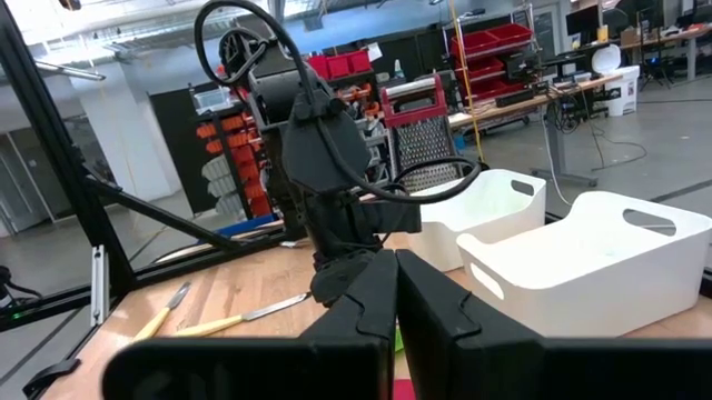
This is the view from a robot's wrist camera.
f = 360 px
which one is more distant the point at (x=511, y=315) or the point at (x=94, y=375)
point at (x=94, y=375)
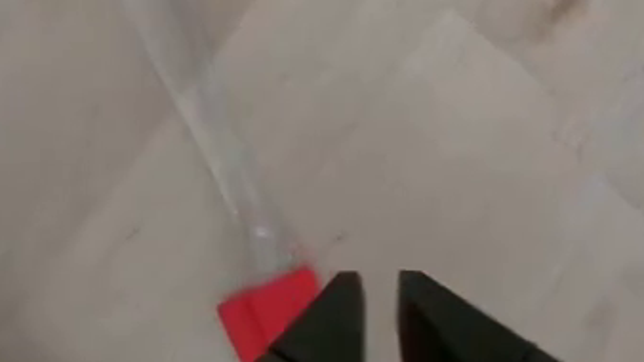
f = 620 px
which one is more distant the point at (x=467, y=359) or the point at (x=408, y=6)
point at (x=408, y=6)
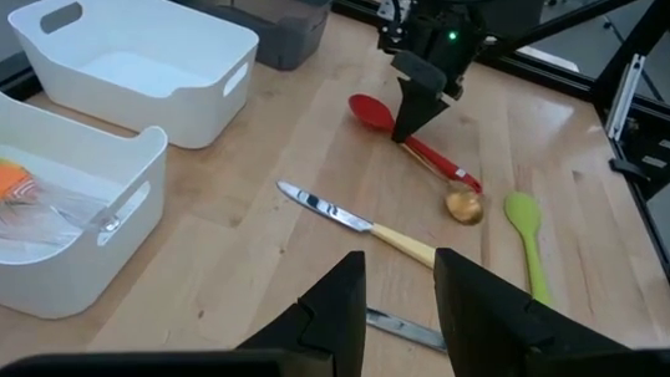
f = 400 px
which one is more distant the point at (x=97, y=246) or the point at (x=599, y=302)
point at (x=599, y=302)
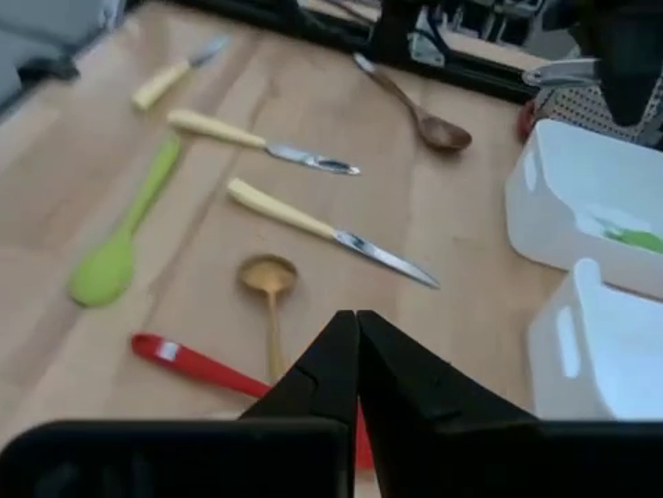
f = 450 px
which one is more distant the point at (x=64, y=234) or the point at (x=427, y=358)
point at (x=64, y=234)
